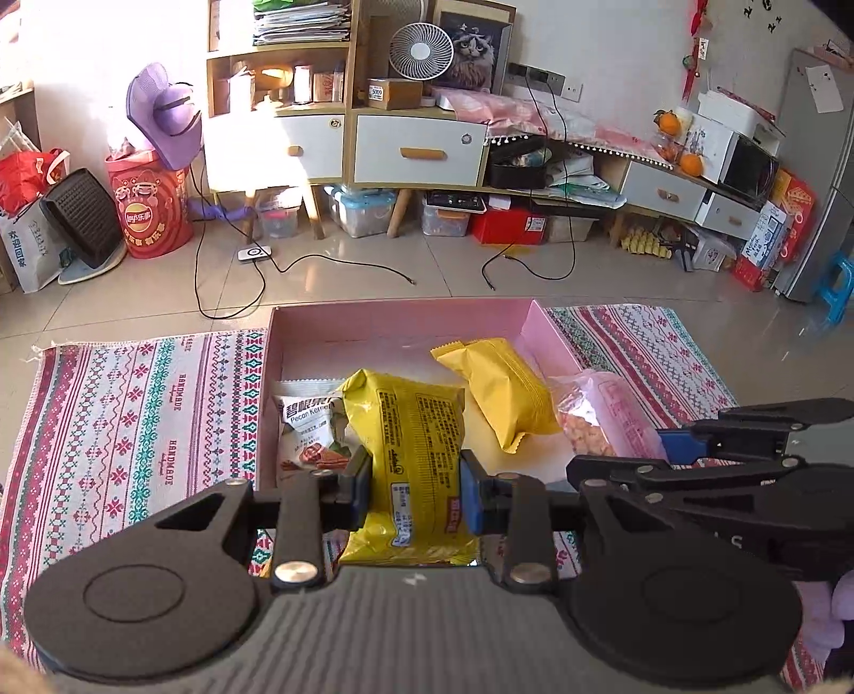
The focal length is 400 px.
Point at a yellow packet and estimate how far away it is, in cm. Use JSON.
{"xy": [514, 401], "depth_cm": 28.0}
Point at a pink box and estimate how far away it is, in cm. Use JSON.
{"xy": [313, 340], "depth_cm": 35.9}
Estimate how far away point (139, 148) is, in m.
0.806
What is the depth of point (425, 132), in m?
0.938
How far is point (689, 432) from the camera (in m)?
0.159
